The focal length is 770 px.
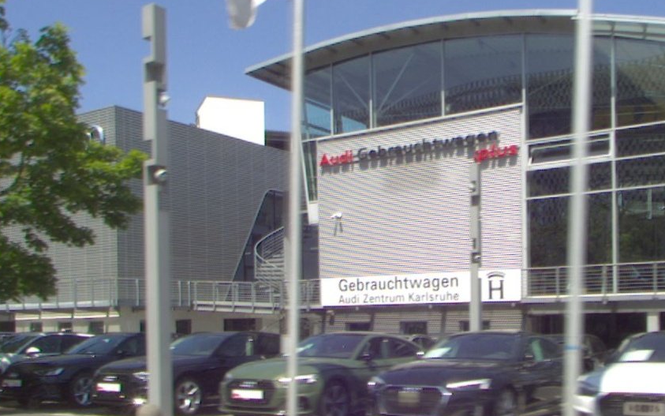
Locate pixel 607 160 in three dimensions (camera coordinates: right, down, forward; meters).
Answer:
(8.79, -1.47, 24.73)

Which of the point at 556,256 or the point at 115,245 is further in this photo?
the point at 115,245

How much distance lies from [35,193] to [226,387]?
4.59m

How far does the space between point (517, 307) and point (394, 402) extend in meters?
16.5

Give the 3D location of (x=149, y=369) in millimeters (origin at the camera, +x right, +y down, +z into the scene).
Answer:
(-2699, 2283, 11444)

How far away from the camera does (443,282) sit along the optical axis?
26.3 metres

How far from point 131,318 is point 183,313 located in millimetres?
3434

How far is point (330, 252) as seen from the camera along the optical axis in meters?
30.7

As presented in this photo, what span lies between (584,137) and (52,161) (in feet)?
32.2

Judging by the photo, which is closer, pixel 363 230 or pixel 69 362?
pixel 69 362

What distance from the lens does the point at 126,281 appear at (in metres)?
38.3

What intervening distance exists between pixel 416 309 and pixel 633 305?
7859 mm

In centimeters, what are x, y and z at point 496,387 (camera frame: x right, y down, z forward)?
(200, 210, 917)

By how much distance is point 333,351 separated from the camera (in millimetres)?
11926

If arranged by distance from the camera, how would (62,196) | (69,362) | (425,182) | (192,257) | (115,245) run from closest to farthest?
(62,196), (69,362), (425,182), (115,245), (192,257)

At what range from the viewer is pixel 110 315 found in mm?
38647

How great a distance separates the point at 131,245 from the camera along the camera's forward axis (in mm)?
38862

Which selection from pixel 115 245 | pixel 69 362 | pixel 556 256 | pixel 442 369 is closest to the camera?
pixel 442 369

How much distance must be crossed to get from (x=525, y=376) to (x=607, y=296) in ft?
50.3

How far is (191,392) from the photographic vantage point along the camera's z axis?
1270 centimetres

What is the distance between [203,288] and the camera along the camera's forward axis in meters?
42.5

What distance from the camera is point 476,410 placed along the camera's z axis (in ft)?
29.2

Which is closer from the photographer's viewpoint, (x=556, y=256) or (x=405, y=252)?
(x=556, y=256)
